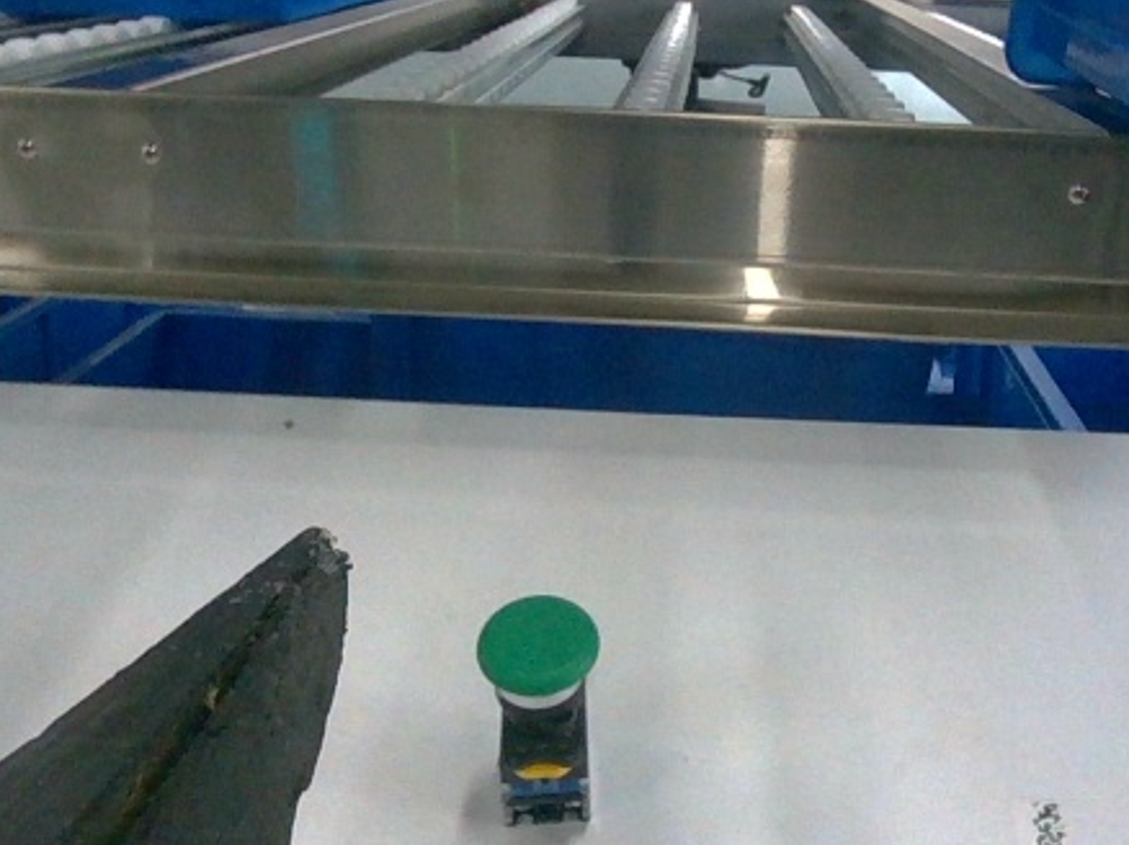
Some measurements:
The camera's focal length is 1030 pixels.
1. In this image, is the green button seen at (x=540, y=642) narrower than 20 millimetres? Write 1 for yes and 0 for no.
0
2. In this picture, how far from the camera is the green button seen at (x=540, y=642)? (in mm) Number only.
318
